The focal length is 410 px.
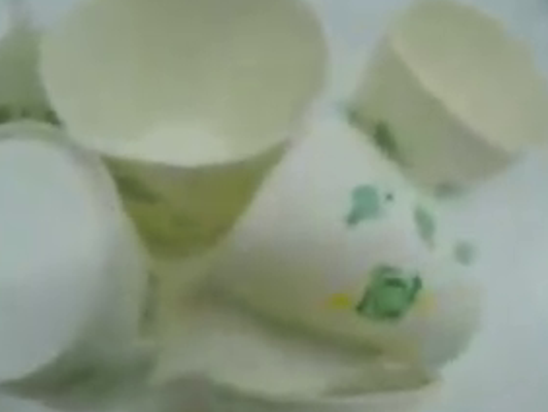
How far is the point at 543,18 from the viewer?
1.151 ft

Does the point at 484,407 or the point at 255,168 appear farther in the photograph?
the point at 484,407

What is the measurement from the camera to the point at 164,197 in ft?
0.341

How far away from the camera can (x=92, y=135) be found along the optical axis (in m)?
0.085

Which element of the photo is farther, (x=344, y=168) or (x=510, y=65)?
(x=510, y=65)

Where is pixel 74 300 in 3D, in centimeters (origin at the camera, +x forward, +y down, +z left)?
(6.8, 1.6, 3.7)

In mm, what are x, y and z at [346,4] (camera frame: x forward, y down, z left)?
(253, -137, -46)

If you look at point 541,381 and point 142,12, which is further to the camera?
point 541,381

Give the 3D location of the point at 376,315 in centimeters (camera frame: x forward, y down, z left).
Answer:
(11.5, 3.2, -3.0)

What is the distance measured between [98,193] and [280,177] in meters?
0.045

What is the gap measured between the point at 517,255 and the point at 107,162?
0.208 metres

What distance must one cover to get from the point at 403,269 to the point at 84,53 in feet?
0.339

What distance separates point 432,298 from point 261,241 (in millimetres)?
55

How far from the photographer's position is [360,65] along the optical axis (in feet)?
0.752

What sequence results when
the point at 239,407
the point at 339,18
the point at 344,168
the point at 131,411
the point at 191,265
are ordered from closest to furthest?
the point at 239,407, the point at 344,168, the point at 131,411, the point at 191,265, the point at 339,18

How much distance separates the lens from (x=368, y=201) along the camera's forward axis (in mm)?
110

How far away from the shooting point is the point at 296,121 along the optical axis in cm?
10.5

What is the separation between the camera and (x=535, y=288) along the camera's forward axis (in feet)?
0.635

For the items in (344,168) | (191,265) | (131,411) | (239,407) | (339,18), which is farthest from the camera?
(339,18)

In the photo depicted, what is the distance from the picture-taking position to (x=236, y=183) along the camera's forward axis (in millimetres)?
105

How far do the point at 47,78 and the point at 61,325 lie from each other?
5.8 centimetres

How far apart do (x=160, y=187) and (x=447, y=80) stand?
0.295ft

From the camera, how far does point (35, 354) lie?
6.2 cm
